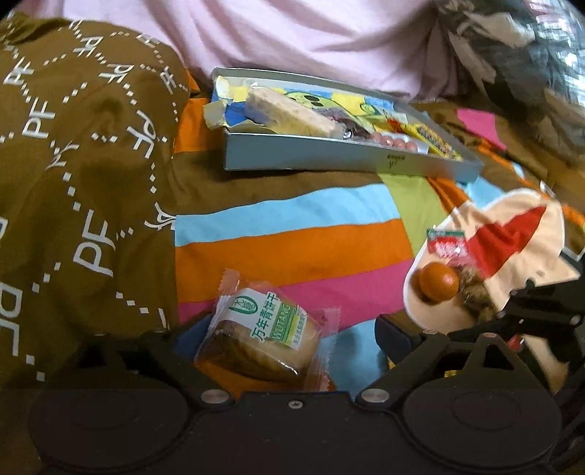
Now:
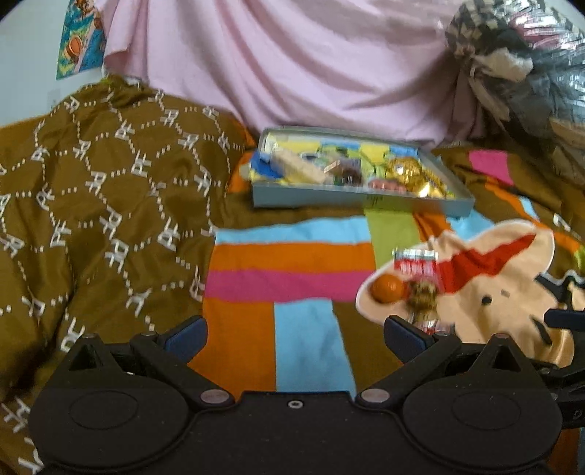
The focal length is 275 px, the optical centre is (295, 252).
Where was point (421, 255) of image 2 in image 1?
[451, 231]
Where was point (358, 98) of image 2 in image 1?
[331, 40]
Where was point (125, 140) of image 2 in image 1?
[17, 85]
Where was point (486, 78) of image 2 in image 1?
[476, 38]
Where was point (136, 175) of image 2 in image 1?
[29, 138]
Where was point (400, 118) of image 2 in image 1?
[375, 67]
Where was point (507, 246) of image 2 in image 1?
[521, 218]
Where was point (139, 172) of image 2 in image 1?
[35, 133]
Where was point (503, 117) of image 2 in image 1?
[487, 79]
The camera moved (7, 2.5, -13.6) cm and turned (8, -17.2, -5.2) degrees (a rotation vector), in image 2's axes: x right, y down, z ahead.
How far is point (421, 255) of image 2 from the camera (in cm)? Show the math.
Match in image 1: (451, 231)
Lens distortion: too large to triangulate
Depth ≈ 33.3 cm
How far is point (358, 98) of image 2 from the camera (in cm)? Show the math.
Match in image 1: (331, 40)
Lens distortion: too large to triangulate
Depth ≈ 51.5 cm
